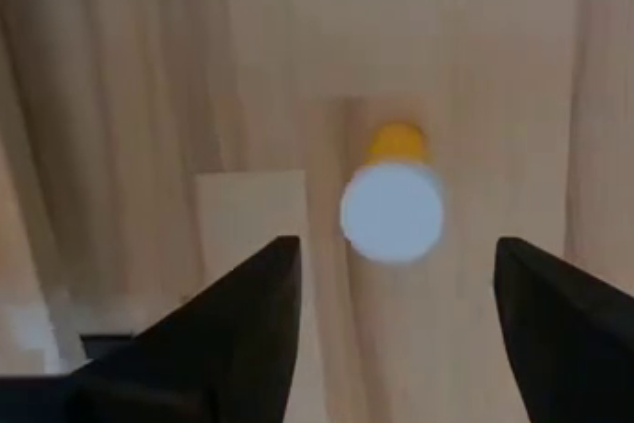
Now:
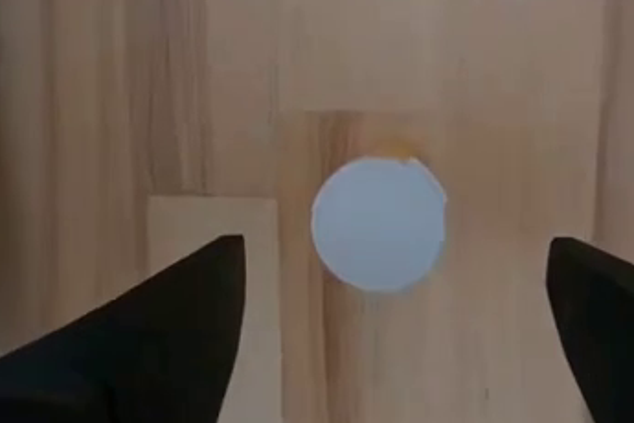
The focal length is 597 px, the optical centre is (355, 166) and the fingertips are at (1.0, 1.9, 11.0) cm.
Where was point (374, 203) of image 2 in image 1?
[388, 200]
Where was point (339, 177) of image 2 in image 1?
[358, 179]
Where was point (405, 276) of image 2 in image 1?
[415, 250]
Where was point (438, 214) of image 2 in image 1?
[436, 200]
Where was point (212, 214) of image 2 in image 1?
[250, 187]
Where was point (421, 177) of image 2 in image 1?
[424, 179]
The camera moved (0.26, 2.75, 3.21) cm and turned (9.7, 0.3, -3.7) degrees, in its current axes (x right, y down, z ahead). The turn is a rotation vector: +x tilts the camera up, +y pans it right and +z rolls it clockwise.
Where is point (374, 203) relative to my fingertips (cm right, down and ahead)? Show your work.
In image 1: (388, 200)
Lens distortion: small
Corrected for the turn = (388, 200) rotated by (-9.7, -0.3, 3.7) degrees = (380, 305)
Disparity in y = 305 - 203 = 102 px
Pixels from centre = 305 - 166 = 139 px
Depth = (focal length * move down - pixels from centre * move ahead) / disparity = (597 * 2.75 - 139 * 3.21) / 102 = (1641.75 - 446.19) / 102 = 1195.56 / 102 = 11.7 cm
Right of the camera = (x - centre x) * depth / focal length = (374 - 355) * 11.7 / 597 = 0.4 cm
Down from the camera = (y - centre y) * depth / focal length = (203 - 166) * 11.7 / 597 = 0.7 cm
Offset = (right, down, depth) - fingertips = (0.4, 0.7, 11.7) - (1.0, 1.9, 11.0) = (-0.6, -1.2, 0.7) cm
Between the fingers? maybe
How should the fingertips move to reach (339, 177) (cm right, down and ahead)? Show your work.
In image 1: (358, 179)
Lens distortion: small
Corrected for the turn = (358, 179) rotated by (-9.7, -0.3, 3.7) degrees = (351, 281)
Disparity in y = 281 - 177 = 104 px
Pixels from centre = 281 - 166 = 115 px
Depth = (focal length * move down - pixels from centre * move ahead) / disparity = (597 * 2.75 - 115 * 3.21) / 104 = (1641.75 - 369.15) / 104 = 1272.6 / 104 = 12.2 cm
Right of the camera = (x - centre x) * depth / focal length = (339 - 355) * 12.2 / 597 = -0.3 cm
Down from the camera = (y - centre y) * depth / focal length = (177 - 166) * 12.2 / 597 = 0.2 cm
Offset = (right, down, depth) - fingertips = (-0.3, 0.2, 12.2) - (1.0, 1.9, 11.0) = (-1.3, -1.7, 1.2) cm
Between the fingers? no
